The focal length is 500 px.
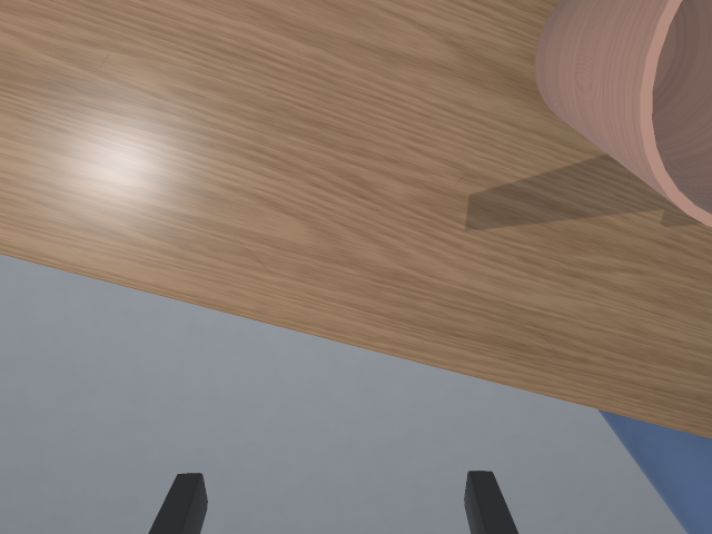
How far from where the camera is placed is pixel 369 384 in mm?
1209

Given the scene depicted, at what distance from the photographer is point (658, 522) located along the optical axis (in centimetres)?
146.2

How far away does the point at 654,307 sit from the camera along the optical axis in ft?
0.902

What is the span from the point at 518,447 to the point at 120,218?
1305 millimetres

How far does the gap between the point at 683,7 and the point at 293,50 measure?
16.1 centimetres

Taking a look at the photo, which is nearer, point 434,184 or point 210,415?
point 434,184

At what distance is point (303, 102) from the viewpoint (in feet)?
0.729

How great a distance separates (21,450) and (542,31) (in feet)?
4.885

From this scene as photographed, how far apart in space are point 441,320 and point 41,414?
1274 mm

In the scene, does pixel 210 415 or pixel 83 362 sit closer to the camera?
pixel 83 362

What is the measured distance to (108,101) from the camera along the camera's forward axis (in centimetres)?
21.9

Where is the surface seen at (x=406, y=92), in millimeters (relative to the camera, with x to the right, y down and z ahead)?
(23, -78, 222)

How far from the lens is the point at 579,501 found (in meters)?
1.410

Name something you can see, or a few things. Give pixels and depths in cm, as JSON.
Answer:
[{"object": "cup", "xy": [615, 83], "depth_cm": 13.7}]

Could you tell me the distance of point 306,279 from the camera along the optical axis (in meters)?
0.259

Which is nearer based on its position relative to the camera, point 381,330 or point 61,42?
point 61,42

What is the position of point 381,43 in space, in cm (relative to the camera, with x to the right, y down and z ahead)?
(1.1, -9.6, 21.4)

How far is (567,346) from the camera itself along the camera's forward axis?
0.283 metres
